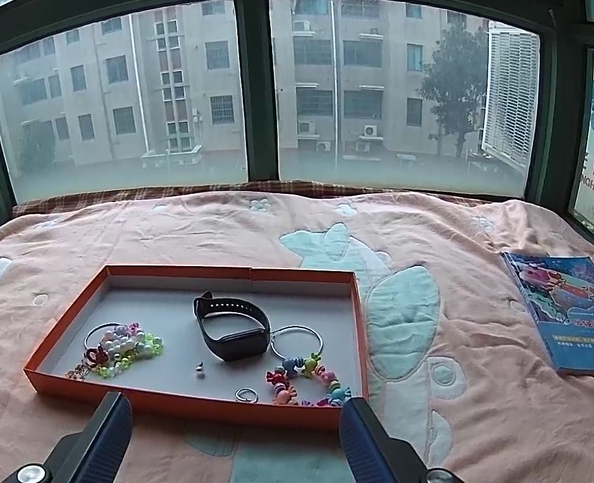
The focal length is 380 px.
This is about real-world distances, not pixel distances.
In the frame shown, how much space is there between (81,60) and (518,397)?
852mm

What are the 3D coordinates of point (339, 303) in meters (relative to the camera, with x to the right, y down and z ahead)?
(0.046, 0.066, 0.413)

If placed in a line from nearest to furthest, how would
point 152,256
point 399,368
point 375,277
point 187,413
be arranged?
point 187,413, point 399,368, point 375,277, point 152,256

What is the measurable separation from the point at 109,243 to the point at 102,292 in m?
0.154

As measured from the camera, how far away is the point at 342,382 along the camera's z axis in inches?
12.17

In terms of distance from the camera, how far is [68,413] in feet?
0.851

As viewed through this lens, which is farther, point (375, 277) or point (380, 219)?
point (380, 219)

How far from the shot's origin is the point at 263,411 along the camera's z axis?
0.256m

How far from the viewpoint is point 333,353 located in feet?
1.127

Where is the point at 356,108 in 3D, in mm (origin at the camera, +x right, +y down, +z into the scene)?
(117, -251, 686)

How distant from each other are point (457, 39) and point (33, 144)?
0.894 m

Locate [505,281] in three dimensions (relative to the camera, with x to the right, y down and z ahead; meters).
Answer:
(0.282, 0.043, 0.460)

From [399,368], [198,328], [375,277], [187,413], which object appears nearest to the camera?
[187,413]

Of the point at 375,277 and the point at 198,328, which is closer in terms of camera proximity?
the point at 198,328

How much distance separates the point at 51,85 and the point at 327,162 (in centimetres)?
58.5

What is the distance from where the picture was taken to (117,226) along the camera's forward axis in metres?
0.600

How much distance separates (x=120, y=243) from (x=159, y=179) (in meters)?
0.230

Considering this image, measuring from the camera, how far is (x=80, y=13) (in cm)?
53.4

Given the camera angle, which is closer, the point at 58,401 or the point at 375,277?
the point at 58,401

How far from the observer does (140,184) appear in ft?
2.430

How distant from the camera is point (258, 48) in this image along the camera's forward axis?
0.609m

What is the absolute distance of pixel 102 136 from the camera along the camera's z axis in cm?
68.7

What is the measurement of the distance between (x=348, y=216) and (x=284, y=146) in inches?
7.67
